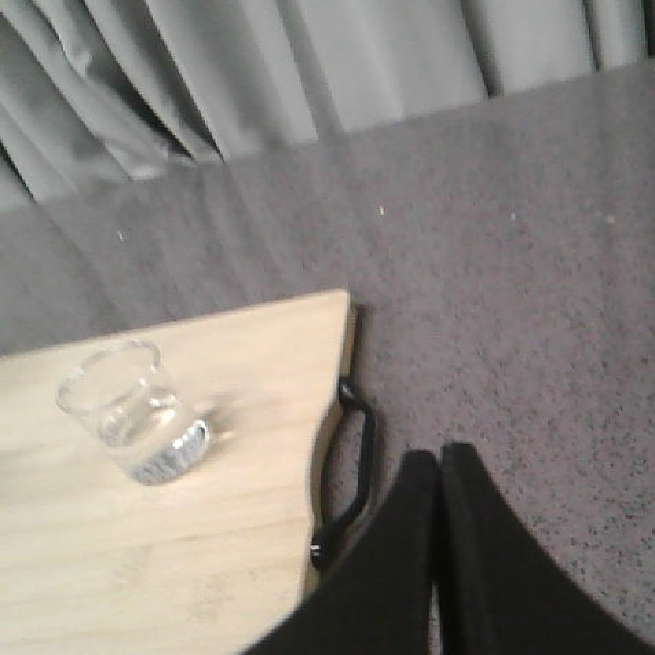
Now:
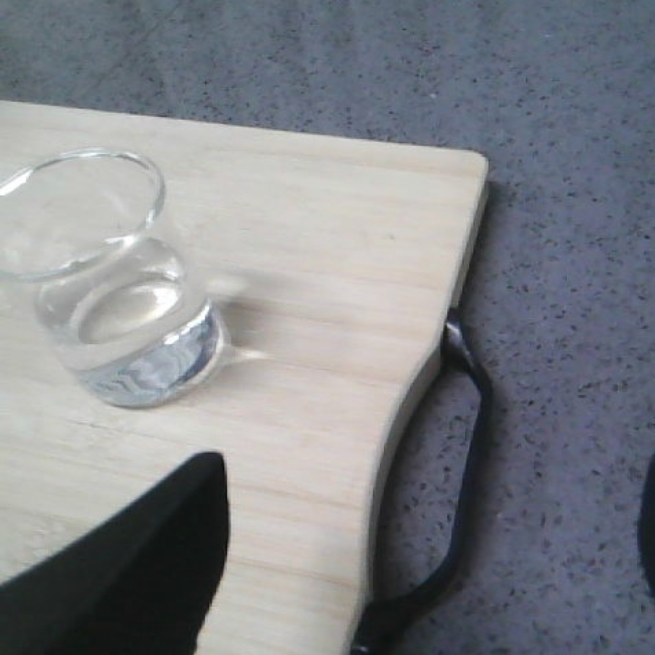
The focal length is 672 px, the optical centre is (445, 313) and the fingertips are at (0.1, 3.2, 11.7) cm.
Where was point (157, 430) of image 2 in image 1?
[181, 487]
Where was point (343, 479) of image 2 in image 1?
[291, 475]
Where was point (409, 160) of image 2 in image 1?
[301, 307]
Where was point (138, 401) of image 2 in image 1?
[168, 476]
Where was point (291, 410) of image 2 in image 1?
[254, 454]
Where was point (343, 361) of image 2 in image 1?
[280, 421]
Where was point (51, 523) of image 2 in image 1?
[133, 549]
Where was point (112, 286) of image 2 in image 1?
[139, 416]
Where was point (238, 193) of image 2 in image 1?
[200, 356]
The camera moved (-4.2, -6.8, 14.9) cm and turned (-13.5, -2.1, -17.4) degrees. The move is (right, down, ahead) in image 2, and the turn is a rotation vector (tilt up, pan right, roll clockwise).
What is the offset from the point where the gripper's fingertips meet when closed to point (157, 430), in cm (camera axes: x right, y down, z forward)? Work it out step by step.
In image 1: (181, 487)
Lens distortion: small
Corrected for the turn = (181, 487) rotated by (13.5, 2.1, 17.4) degrees = (198, 246)
Disparity in y = 246 − 430 = -184 px
Pixels from centre = 246 − 313 = -67 px
Depth = (focal length × move down − pixels from centre × move ahead) ÷ disparity = (672 × (-6.8) − (-67) × 14.9) ÷ (-184) = (-4569.6 − (-998.3)) ÷ (-184) = -3571.3 ÷ (-184) = 19.4 cm
Right of the camera = (x − centre x) × depth ÷ focal length = (157 − 445) × 19.4 ÷ 672 = -8.3 cm
Down from the camera = (y − centre y) × depth ÷ focal length = (430 − 313) × 19.4 ÷ 672 = 3.4 cm
From the fingertips = (right, down, depth) − fingertips = (-8.3, 3.4, 19.4) − (0.1, 3.2, 11.7) = (-8.4, 0.2, 7.7) cm
Between the fingers? no
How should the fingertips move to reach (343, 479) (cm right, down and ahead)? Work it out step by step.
In image 1: (291, 475)
Lens distortion: small
Corrected for the turn = (291, 475) rotated by (13.5, 2.1, 17.4) degrees = (303, 267)
Disparity in y = 267 − 479 = -212 px
Pixels from centre = 267 − 313 = -46 px
Depth = (focal length × move down − pixels from centre × move ahead) ÷ disparity = (672 × (-6.8) − (-46) × 14.9) ÷ (-212) = (-4569.6 − (-685.4)) ÷ (-212) = -3884.2 ÷ (-212) = 18.3 cm
Right of the camera = (x − centre x) × depth ÷ focal length = (343 − 445) × 18.3 ÷ 672 = -2.8 cm
Down from the camera = (y − centre y) × depth ÷ focal length = (479 − 313) × 18.3 ÷ 672 = 4.5 cm
From the fingertips = (right, down, depth) − fingertips = (-2.8, 4.5, 18.3) − (0.1, 3.2, 11.7) = (-2.9, 1.3, 6.6) cm
Between the fingers? no
